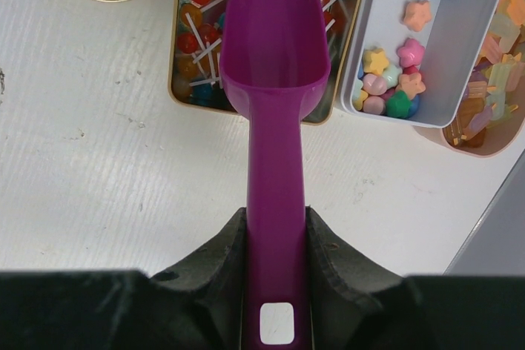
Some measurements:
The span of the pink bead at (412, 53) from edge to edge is 2.3 cm.
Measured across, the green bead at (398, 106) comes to 2.1 cm.
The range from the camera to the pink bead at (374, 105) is 27.3 cm.
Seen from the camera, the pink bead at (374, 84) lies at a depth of 26.7 cm.
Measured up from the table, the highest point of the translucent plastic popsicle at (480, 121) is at 3.2 cm.
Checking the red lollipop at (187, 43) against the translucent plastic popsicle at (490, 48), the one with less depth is the red lollipop.
